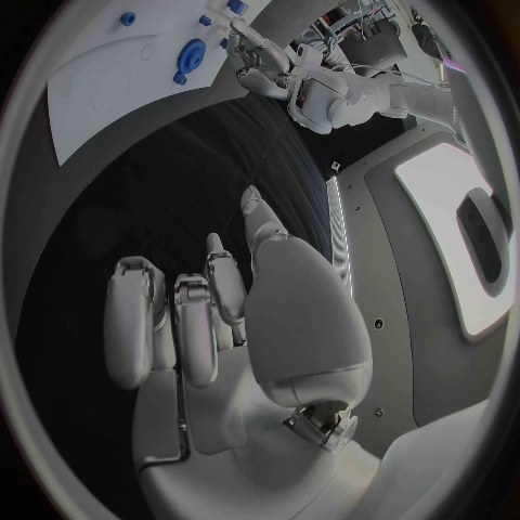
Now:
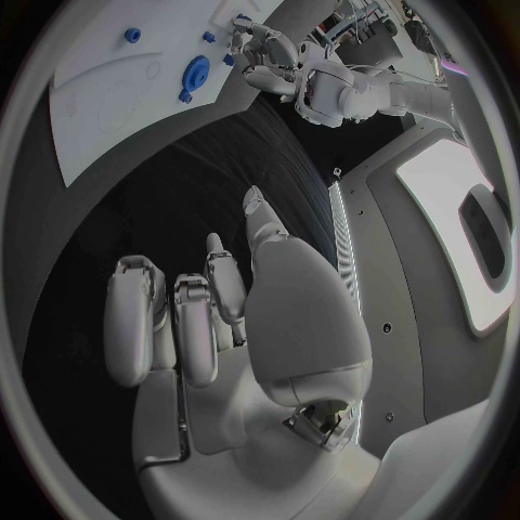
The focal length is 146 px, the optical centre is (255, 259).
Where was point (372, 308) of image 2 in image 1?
[364, 303]
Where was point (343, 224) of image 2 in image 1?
[340, 219]
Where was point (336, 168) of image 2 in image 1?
[335, 162]
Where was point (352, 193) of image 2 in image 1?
[350, 188]
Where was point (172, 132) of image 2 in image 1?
[167, 114]
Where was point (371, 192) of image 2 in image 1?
[368, 189]
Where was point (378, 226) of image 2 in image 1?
[374, 223]
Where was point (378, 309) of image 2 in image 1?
[370, 305]
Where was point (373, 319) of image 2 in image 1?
[365, 314]
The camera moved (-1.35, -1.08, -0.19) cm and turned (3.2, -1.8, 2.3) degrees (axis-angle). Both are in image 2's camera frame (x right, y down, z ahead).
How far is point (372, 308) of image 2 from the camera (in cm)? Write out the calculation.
In image 1: (364, 303)
Lens distortion: too large to triangulate
Estimated depth ~ 114.5 cm
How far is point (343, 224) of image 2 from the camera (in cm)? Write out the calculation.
In image 1: (340, 219)
Lens distortion: too large to triangulate
Estimated depth ~ 199.0 cm
